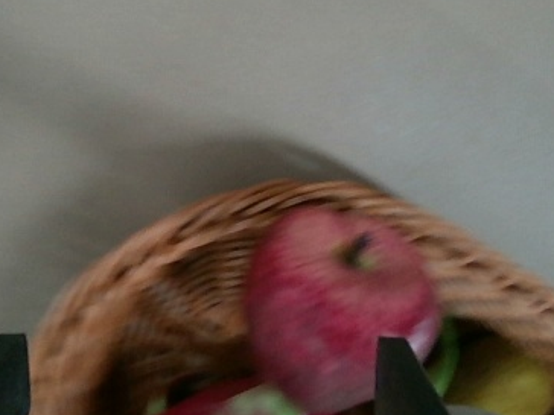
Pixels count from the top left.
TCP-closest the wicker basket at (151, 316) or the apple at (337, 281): the apple
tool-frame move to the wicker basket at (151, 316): left by 32 mm, down by 29 mm and forward by 117 mm
